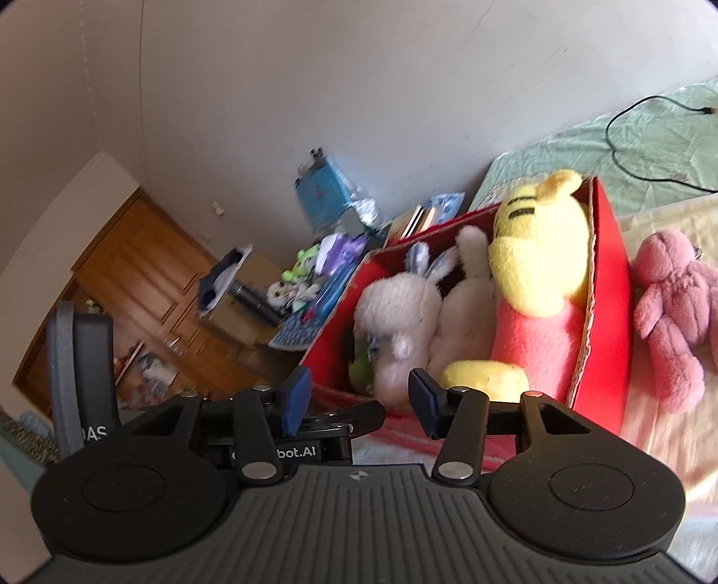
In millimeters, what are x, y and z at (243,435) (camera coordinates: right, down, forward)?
(-27, 33, 68)

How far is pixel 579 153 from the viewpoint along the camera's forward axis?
43.1 cm

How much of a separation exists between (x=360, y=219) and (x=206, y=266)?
197.0 cm

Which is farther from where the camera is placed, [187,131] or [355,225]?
[187,131]

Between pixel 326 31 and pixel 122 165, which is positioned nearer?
pixel 326 31

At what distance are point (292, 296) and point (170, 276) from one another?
1719 millimetres

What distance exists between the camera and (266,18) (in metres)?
0.604

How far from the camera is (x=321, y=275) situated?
2.951 feet

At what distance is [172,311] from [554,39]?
8.598 feet

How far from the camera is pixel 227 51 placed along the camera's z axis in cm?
74.2

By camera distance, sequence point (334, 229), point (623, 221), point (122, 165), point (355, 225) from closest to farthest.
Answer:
1. point (623, 221)
2. point (355, 225)
3. point (334, 229)
4. point (122, 165)

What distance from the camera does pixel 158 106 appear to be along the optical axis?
1.138 metres

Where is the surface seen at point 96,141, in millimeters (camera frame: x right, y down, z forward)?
(-2084, -1173, 1826)

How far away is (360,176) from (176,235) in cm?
200.5

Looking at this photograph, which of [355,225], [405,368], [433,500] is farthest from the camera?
[355,225]

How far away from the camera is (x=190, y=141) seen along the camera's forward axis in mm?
1254

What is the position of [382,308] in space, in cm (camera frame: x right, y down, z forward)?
(1.7, 1.4, 26.4)

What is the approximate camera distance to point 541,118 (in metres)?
0.525

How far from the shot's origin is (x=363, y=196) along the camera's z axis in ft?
3.188

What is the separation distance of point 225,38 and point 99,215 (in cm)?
207.5

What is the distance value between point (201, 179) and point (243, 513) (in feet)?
5.775

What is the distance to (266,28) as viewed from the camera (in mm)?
631

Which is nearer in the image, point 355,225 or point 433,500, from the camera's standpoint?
point 433,500
